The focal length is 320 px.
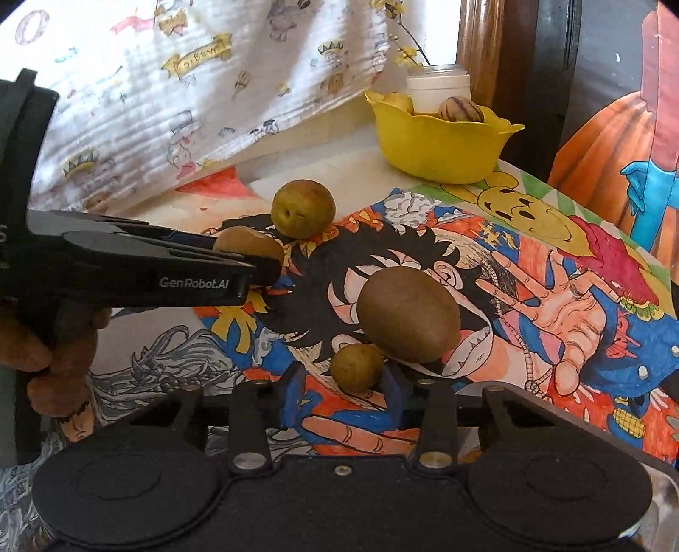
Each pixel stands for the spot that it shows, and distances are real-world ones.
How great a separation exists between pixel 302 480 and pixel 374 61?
471 millimetres

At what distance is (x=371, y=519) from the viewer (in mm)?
41

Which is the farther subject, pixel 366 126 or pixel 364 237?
pixel 366 126

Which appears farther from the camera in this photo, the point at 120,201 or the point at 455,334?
the point at 120,201

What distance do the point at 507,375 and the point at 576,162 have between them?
61.7 cm

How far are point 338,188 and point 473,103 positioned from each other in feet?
0.614

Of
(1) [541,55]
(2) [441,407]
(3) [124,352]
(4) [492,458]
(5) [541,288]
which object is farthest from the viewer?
(1) [541,55]

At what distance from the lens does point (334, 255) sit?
0.261 m

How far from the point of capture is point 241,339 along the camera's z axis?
7.50 inches

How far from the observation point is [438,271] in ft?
0.832

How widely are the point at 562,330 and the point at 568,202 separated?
0.994 feet

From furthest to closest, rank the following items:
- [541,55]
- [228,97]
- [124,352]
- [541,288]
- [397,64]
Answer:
[541,55], [397,64], [228,97], [541,288], [124,352]

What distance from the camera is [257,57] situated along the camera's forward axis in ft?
0.827

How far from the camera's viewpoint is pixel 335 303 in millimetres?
221

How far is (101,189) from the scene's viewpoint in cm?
21.2

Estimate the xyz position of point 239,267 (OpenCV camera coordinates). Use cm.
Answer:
(-4.5, -1.1, 13.2)

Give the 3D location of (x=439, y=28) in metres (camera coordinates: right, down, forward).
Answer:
(0.165, -0.455, 0.385)

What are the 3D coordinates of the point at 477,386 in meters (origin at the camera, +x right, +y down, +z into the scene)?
(0.074, 0.051, 0.158)

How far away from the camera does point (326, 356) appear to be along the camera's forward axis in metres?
0.187

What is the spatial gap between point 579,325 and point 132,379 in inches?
12.36

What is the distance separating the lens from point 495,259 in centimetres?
25.9

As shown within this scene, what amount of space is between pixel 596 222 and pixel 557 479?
47.9 centimetres

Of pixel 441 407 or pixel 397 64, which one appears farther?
pixel 397 64
